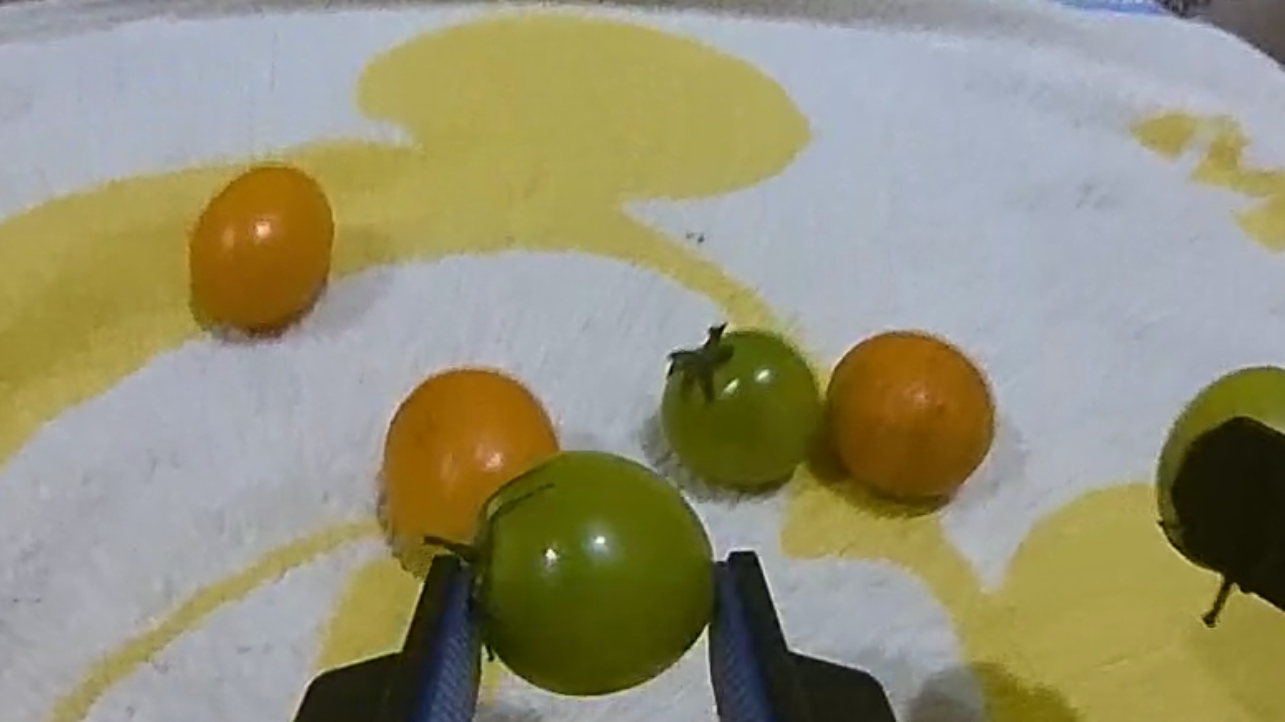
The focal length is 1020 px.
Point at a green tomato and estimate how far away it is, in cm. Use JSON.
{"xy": [590, 558], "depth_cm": 11.2}
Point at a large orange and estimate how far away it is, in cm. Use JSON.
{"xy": [903, 401], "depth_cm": 21.6}
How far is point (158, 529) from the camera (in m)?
0.202
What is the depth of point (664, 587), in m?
0.115
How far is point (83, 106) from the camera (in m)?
0.315
